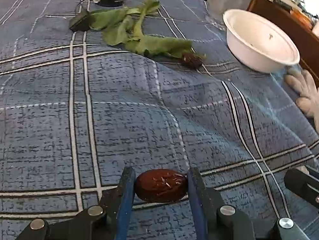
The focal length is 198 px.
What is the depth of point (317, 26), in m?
0.518
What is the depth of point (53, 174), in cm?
11.8
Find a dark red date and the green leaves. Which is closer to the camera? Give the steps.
Dark red date: at (161, 189), depth ~ 10.7 cm
Green leaves: at (137, 34), depth ~ 25.2 cm
Comparison: 10.7 < 25.2
Answer: dark red date
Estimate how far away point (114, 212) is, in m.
0.076
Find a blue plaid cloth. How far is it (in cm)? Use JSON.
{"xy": [34, 114], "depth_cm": 13.4}
